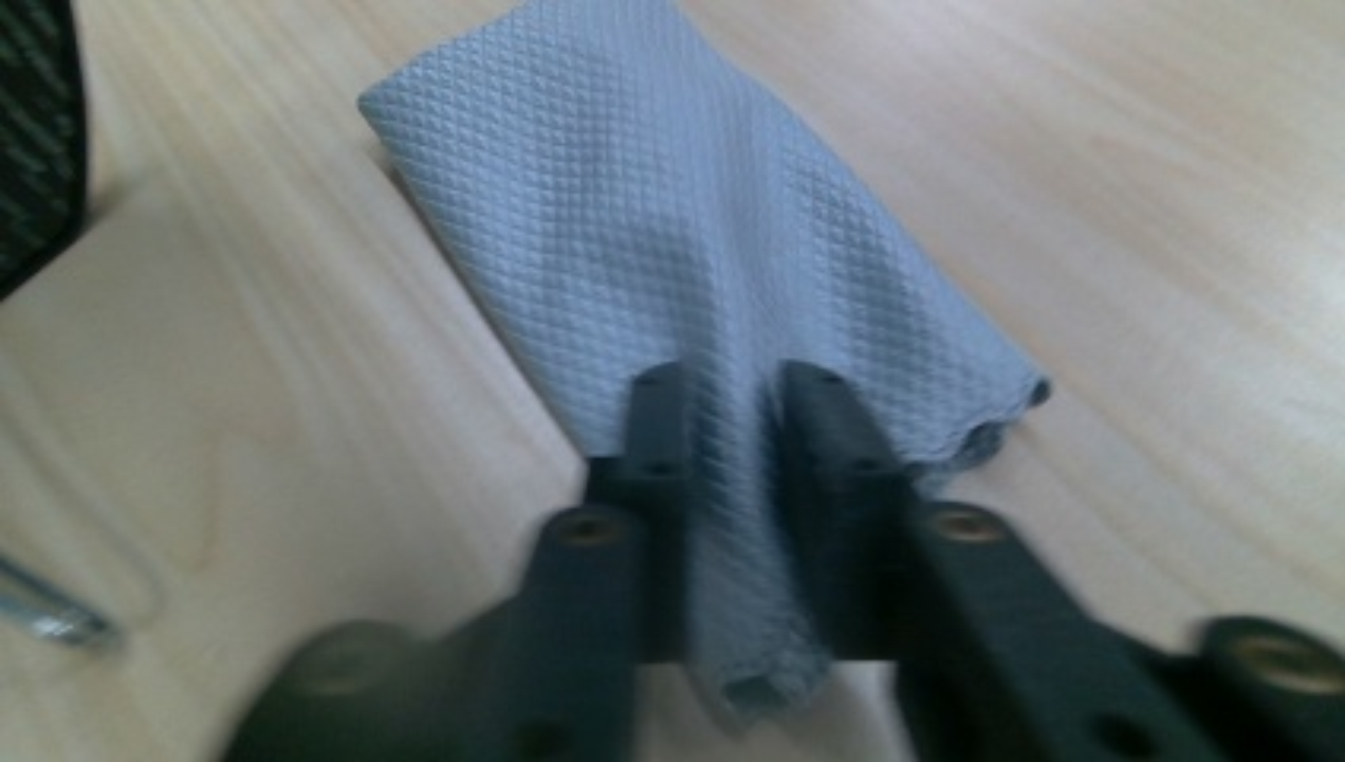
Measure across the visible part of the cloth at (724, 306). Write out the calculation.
Physical size ≈ 6.4 cm
Edge pixels: (552, 412), (882, 210)
Size in the image = √((882 − 552)² + (412 − 210)²) = 387 px
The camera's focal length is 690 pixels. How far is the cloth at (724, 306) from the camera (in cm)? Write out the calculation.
Depth = focal length × physical size ÷ size in the image = 690 × 6.4 ÷ 387 = 11.4 cm
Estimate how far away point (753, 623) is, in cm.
8.7
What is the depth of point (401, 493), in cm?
11.6
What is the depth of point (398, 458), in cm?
11.9
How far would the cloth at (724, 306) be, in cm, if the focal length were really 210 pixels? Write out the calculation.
Depth = focal length × physical size ÷ size in the image = 210 × 6.4 ÷ 387 = 3.5 cm
